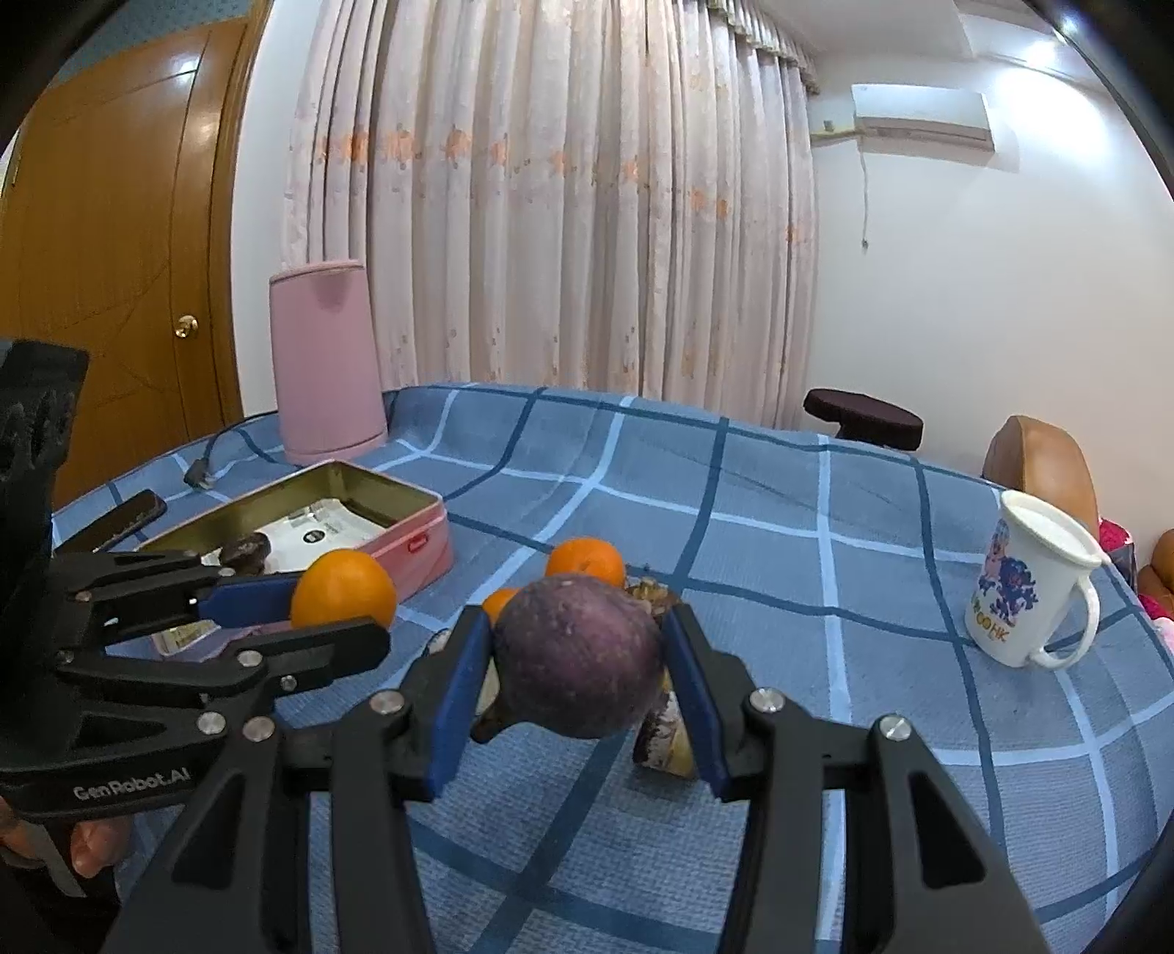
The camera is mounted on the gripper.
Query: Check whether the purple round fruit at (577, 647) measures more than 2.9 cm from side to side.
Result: yes
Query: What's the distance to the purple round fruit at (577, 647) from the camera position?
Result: 10.3 cm
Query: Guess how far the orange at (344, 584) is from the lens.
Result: 12.9 cm
